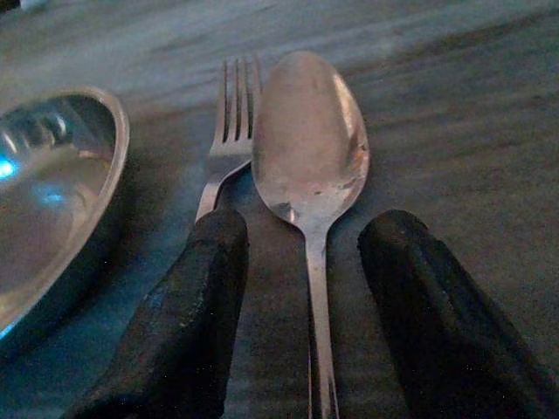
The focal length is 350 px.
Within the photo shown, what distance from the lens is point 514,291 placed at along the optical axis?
3.34 inches

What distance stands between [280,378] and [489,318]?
53 mm

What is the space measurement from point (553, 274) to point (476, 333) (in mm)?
43

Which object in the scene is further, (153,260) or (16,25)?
(16,25)

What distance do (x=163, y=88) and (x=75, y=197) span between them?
78mm

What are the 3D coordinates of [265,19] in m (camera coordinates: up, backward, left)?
(0.106, -0.204, 0.007)

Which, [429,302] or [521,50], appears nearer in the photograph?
[429,302]

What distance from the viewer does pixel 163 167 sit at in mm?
153

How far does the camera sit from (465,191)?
4.13 inches

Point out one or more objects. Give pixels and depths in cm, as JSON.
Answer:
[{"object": "spoon", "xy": [309, 152], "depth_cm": 12.7}, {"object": "fork", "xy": [229, 145], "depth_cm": 14.4}]

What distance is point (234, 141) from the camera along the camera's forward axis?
0.475 feet

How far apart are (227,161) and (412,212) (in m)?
0.072

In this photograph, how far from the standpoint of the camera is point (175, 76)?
20.0cm

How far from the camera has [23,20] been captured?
0.374 metres

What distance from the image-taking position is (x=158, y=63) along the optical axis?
0.218 meters

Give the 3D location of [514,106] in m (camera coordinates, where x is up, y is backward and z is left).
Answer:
(0.032, -0.117, -0.078)

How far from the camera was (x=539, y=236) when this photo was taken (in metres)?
0.091
